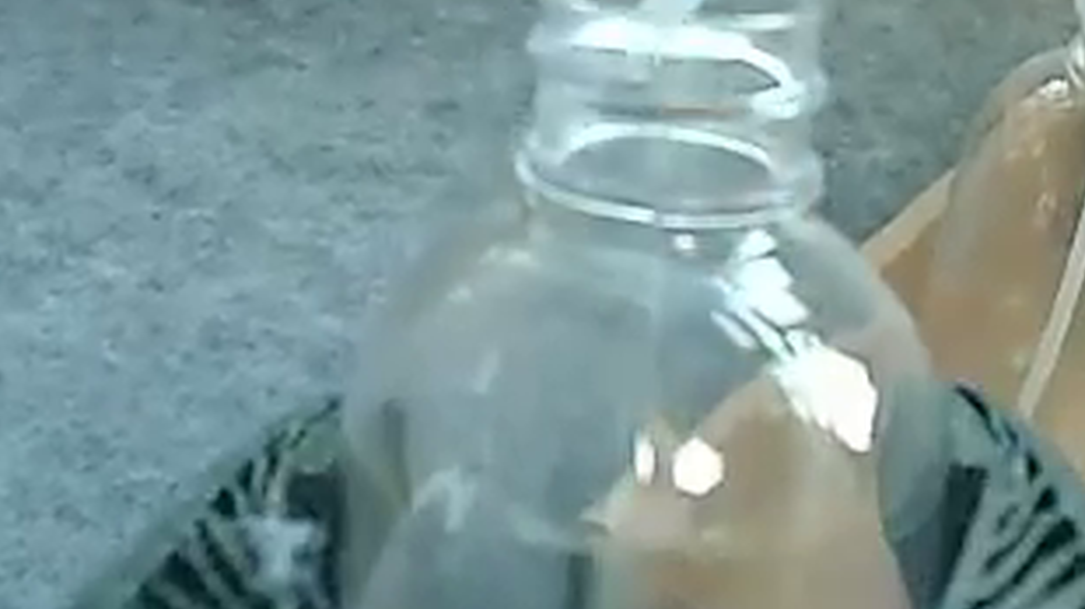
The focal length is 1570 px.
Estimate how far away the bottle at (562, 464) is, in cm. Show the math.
Real span ≈ 4.3 cm
Opposite edges: (349, 455), (944, 482)
Span in the image = sqrt((944 - 349)^2 + (482 - 455)^2) = 596 px
Depth = focal length * real span / span in the image = 1570 * 4.3 / 596 = 11.3 cm
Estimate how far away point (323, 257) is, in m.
0.314
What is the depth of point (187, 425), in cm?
28.0
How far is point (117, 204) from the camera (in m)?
0.321
